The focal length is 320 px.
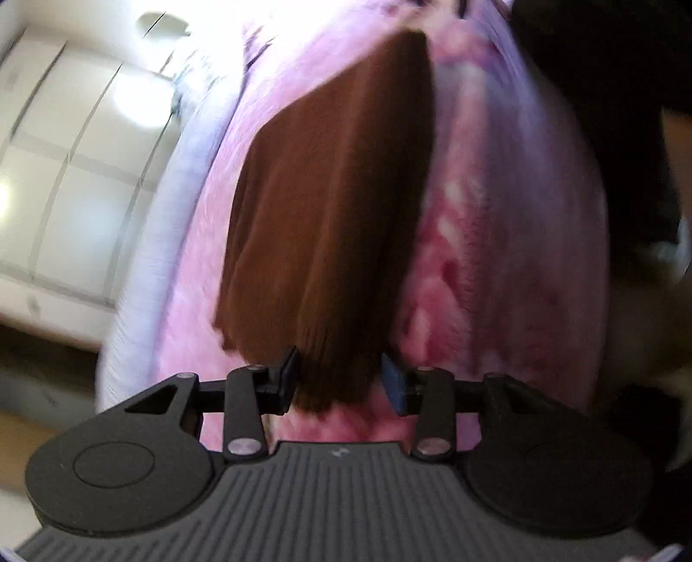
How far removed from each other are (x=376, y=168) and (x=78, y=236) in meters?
2.039

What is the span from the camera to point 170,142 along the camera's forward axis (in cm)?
175.5

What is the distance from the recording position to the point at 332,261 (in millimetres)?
160

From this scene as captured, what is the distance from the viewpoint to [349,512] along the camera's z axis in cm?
4.2

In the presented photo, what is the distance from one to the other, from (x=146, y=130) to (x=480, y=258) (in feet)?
7.193

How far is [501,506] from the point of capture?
0.126 feet

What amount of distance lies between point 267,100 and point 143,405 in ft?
2.107

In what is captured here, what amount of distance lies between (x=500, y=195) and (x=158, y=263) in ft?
2.637

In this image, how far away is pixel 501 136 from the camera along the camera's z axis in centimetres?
15.6

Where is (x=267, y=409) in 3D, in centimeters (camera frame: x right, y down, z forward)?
(-2.3, 4.2, 9.3)

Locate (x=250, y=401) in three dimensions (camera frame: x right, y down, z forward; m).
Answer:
(-0.024, 0.034, 0.080)

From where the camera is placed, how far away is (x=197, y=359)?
1.405 feet

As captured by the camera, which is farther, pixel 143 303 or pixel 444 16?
pixel 143 303

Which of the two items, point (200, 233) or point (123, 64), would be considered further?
point (123, 64)

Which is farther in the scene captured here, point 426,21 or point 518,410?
point 426,21

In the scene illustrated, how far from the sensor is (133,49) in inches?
53.52

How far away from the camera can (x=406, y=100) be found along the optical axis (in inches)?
6.66

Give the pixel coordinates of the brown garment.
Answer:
(333, 208)
